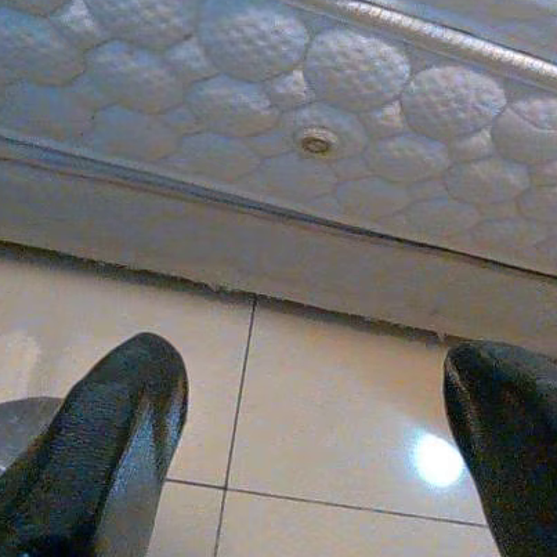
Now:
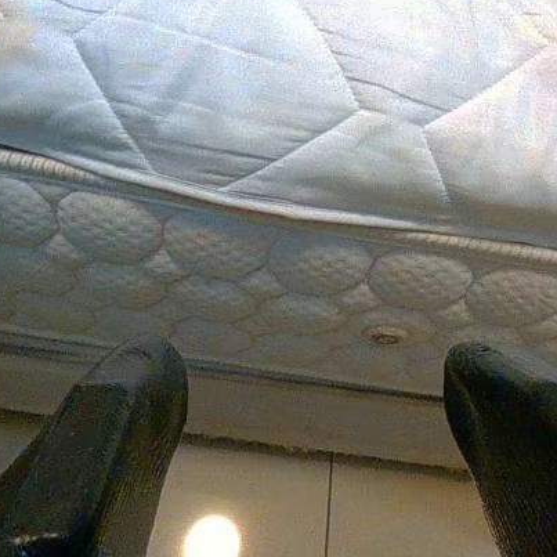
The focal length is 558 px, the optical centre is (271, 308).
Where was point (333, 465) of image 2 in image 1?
[256, 309]
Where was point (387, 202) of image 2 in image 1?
out of view
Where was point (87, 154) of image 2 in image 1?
out of view
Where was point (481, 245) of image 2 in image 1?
[423, 27]
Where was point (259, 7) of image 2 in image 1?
out of view
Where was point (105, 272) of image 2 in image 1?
[13, 27]
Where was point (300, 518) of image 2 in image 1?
[219, 355]
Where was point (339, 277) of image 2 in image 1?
[273, 55]
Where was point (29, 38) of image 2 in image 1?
out of view
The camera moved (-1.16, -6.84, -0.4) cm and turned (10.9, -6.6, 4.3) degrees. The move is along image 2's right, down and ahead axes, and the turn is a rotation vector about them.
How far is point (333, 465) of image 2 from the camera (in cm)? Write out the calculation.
Same point in image 1: (256, 309)
Lens distortion: small
Without the rotation = (256, 309) rotated by (-10.9, 6.6, -4.3) degrees = (325, 415)
Disparity in y = 415 - 465 = -50 px
Pixels from centre = 415 - 308 = 107 px
Depth = (focal length * move down - pixels from centre * move ahead) / disparity = (558 * (-6.84) - 107 * (-0.4)) / (-50) = (-3816.72 - (-42.8)) / (-50) = -3773.92 / (-50) = 75.5 cm
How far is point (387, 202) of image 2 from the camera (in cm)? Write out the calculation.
Same point in image 1: out of view, so can't triangulate
Estimated depth ≈ 31.3 cm
